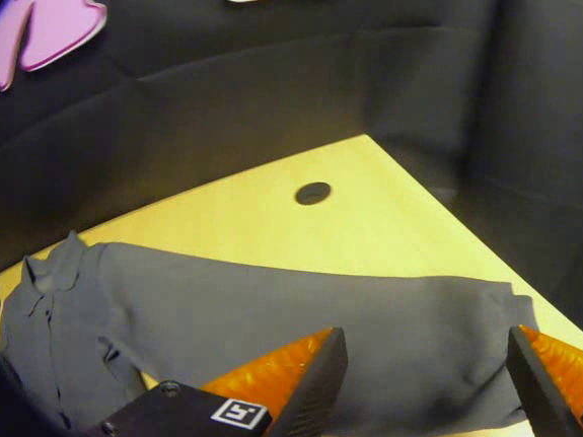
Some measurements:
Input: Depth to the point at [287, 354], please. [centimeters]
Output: Approx. 13 cm
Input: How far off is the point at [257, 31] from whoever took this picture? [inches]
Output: Approx. 16 in
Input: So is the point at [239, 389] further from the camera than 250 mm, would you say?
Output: No
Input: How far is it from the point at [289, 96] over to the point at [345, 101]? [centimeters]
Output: Approx. 10 cm
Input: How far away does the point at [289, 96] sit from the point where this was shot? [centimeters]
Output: Approx. 50 cm
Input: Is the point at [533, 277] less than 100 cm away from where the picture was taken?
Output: Yes
